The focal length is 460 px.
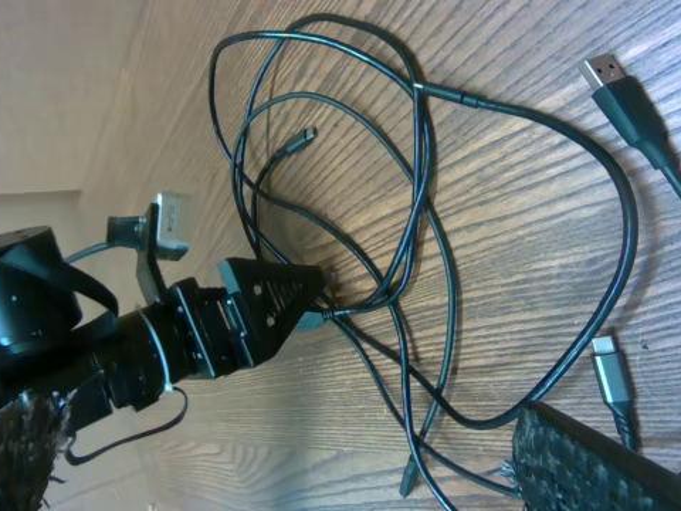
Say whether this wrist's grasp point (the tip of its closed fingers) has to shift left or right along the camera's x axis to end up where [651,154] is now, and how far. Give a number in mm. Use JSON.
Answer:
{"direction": "right", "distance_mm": 128}

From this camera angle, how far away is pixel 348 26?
29.2 cm

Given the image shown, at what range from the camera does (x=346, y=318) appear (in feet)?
1.13

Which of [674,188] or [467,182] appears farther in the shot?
[467,182]

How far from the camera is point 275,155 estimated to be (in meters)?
0.37

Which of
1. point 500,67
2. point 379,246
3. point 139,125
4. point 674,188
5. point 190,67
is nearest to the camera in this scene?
point 674,188

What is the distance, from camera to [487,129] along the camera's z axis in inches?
9.32

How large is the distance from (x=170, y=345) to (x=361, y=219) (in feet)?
0.49

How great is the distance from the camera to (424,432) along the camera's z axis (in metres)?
0.30

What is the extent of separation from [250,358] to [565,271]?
0.18m

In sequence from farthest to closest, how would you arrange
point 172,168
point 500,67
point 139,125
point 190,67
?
1. point 139,125
2. point 172,168
3. point 190,67
4. point 500,67

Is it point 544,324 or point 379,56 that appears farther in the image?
point 379,56

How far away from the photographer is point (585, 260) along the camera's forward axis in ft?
0.70

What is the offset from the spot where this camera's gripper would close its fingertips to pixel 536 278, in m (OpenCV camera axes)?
(0.104, -0.023, 0.137)

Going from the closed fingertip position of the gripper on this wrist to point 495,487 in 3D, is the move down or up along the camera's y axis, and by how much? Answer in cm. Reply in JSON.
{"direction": "down", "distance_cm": 9.6}

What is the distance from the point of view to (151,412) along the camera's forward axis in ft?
2.63

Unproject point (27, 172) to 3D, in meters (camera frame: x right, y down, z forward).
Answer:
(-0.594, -0.158, 0.814)

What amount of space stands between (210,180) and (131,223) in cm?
16.8

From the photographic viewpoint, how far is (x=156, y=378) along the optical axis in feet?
0.92

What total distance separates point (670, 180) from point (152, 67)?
543mm

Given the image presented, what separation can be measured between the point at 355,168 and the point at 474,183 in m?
0.09

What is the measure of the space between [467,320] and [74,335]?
0.762ft

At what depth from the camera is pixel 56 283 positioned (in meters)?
0.24

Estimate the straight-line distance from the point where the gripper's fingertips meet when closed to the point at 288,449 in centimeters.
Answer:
38.2

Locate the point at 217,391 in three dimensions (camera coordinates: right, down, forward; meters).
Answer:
(-0.150, 0.166, 0.551)

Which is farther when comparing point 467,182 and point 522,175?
point 467,182

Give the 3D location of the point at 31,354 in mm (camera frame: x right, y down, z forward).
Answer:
(-167, 53, 232)
